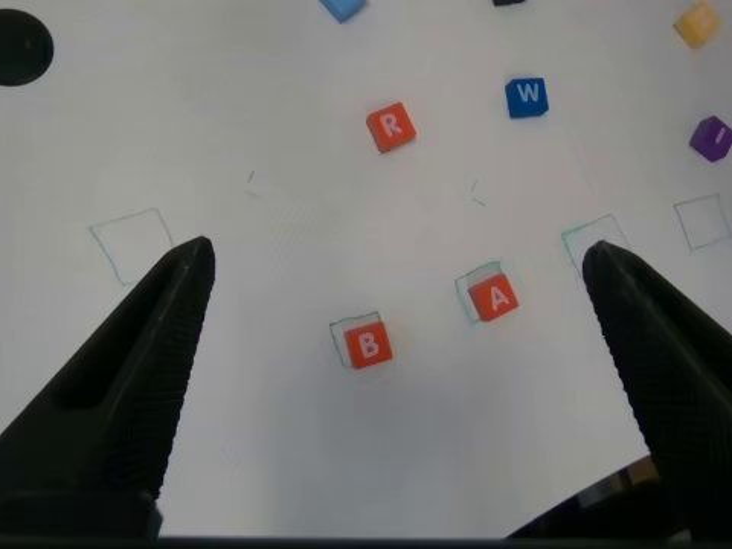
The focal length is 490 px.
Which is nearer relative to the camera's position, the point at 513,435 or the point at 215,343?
the point at 215,343

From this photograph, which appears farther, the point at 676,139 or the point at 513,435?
the point at 676,139

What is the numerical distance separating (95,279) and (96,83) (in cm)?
14.8

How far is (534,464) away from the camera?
405 mm

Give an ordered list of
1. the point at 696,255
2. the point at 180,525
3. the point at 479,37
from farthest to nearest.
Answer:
the point at 696,255 > the point at 479,37 > the point at 180,525

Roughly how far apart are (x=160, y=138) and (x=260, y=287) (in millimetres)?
136

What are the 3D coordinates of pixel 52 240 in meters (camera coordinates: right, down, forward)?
(-0.224, -0.025, 0.346)

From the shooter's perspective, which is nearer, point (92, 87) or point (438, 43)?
point (92, 87)

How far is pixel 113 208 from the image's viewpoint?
356 mm

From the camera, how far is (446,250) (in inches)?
16.06

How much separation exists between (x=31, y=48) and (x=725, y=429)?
0.451m

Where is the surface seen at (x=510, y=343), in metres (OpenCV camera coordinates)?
(0.120, 0.058, 0.412)

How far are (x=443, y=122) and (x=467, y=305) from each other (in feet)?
0.510

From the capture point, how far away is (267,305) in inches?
14.70

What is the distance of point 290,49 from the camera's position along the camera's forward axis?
0.395 m

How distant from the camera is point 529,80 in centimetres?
42.0

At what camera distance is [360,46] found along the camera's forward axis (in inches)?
16.06

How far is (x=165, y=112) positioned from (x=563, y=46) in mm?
353

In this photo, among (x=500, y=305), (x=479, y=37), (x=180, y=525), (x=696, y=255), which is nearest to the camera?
(x=180, y=525)

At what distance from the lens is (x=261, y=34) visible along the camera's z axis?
15.39 inches

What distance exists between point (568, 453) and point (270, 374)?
25.5 cm

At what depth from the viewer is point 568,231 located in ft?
1.423

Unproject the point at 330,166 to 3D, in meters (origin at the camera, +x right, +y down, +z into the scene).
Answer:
(-0.029, -0.086, 0.394)
